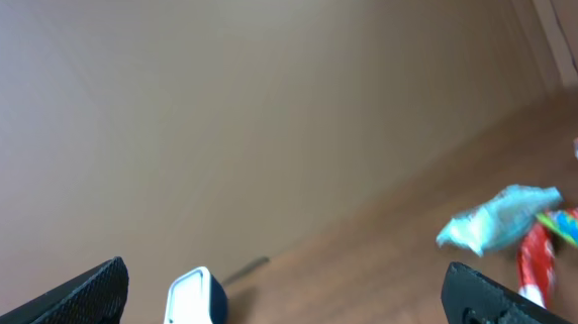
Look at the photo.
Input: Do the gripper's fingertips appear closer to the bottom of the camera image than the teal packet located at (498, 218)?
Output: yes
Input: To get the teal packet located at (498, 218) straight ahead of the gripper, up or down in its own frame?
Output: down
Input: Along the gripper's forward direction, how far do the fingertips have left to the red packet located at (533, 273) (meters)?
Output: 0.170
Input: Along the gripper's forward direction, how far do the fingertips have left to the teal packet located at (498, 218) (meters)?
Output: 0.238
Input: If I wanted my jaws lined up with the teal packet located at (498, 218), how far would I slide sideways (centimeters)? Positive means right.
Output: 24.2
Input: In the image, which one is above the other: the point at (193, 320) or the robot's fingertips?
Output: the robot's fingertips
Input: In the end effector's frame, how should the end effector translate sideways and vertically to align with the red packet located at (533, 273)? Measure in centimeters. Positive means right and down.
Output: 24.0, 16.4
